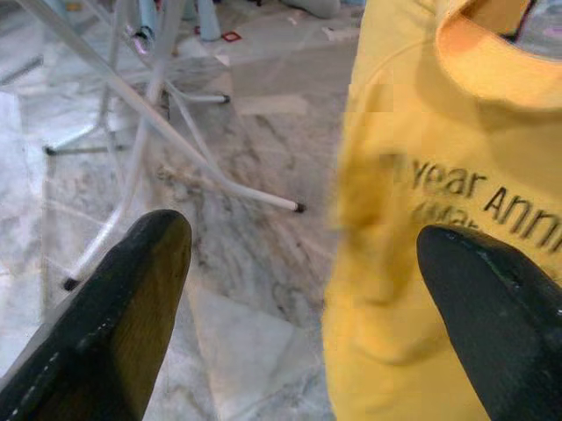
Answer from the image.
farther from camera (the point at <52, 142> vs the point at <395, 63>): The point at <52, 142>.
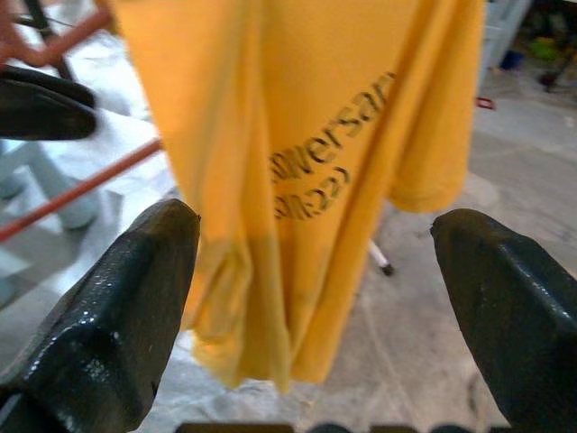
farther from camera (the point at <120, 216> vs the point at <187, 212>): The point at <120, 216>.
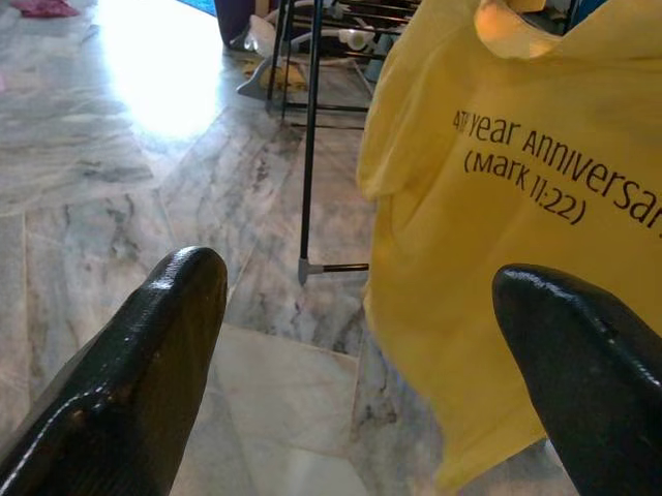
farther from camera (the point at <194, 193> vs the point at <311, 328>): The point at <194, 193>.
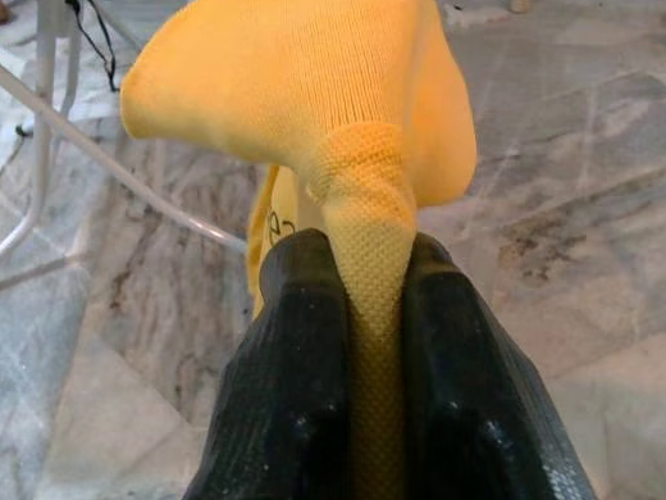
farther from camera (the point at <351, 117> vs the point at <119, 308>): The point at <119, 308>.
